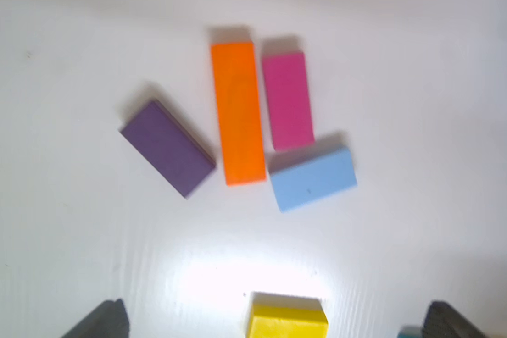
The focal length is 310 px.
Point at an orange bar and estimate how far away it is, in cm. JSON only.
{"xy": [235, 72], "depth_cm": 19.7}
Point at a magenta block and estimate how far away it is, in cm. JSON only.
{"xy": [283, 69], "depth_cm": 20.1}
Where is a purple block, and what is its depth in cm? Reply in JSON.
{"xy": [152, 131], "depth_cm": 19.7}
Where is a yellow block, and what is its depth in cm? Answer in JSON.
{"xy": [286, 330], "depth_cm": 23.4}
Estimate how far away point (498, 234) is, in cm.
26.2
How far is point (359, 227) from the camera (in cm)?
24.3
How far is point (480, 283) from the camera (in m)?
0.268
